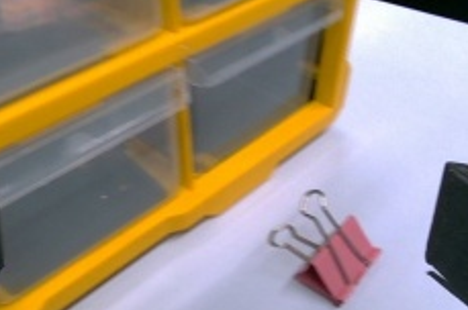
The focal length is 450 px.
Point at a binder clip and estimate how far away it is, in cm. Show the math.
Pixel: (342, 255)
Edges: (297, 279), (352, 216)
Apparent span = √((352 - 297)² + (279 - 216)²) = 84 px
Physical span ≈ 4.5 cm
Distance = focal length × physical span / apparent span = 450 × 4.5 / 84 = 24.1 cm
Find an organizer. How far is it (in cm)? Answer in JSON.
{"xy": [115, 62], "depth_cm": 17.9}
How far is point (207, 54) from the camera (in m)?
0.205
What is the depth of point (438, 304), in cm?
22.0
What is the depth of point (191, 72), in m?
0.204
